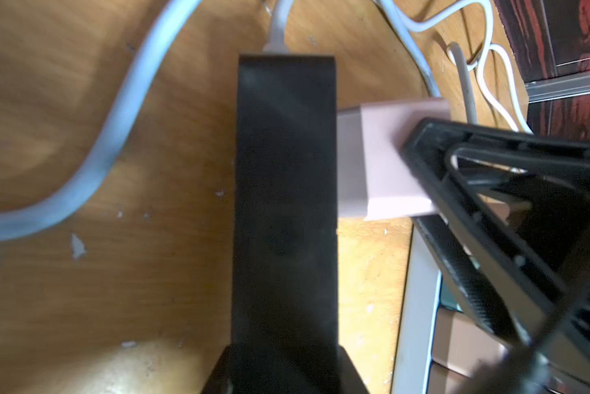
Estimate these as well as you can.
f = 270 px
to get to the pink USB adapter seen at <368, 159>, which way does the gripper go and how far on each axis
(Unit: centimeters) Just the number. Use signs: + is right and down and forward. -> 3.5, -5.4, 4.0
